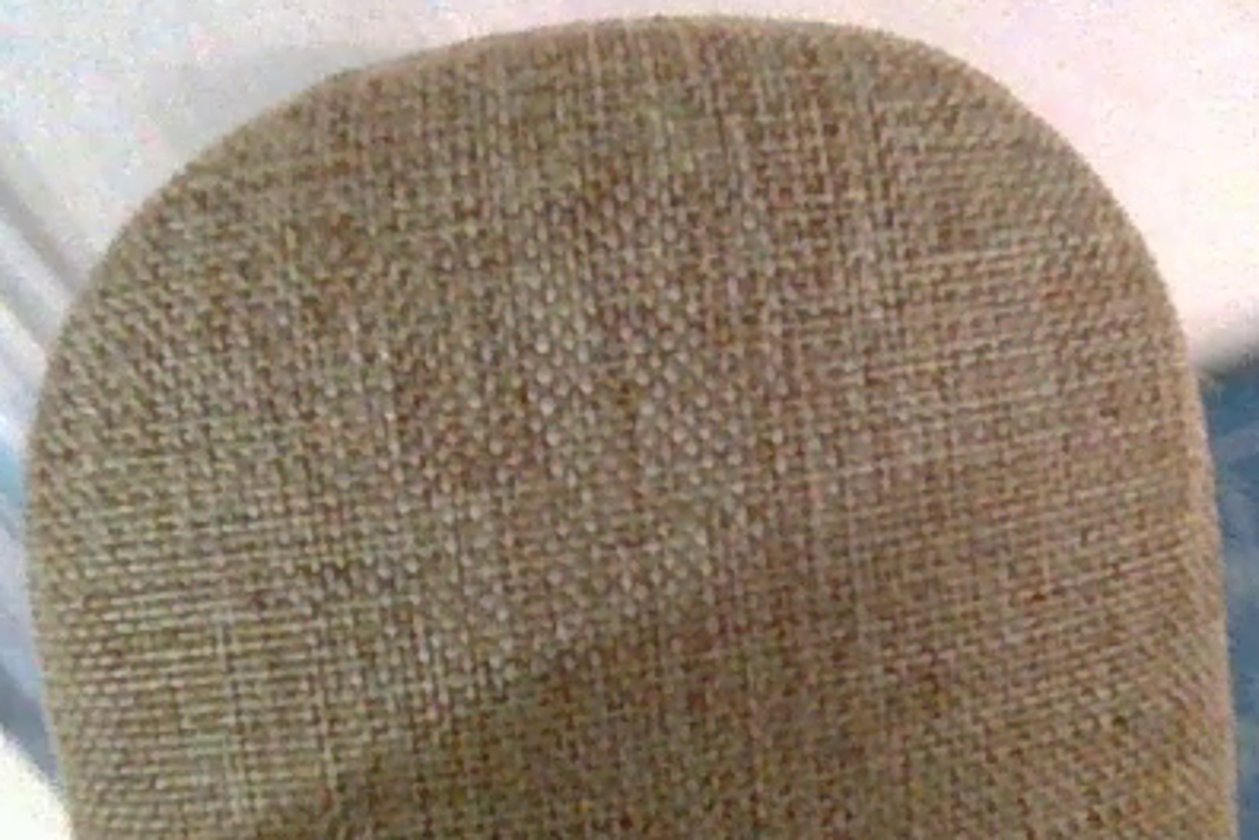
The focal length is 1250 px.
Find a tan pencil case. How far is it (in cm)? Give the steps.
Position in the image: (627, 663)
Edges: (42, 657), (1225, 657)
Span in pixels = 1225 - 42 = 1183 px
Physical span ~ 6.0 cm
Distance from the camera = focal length * physical span / span in pixels = 1250 * 6.0 / 1183 = 6.3 cm
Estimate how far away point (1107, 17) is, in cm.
16.3
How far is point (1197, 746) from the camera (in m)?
0.07
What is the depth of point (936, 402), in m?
0.06
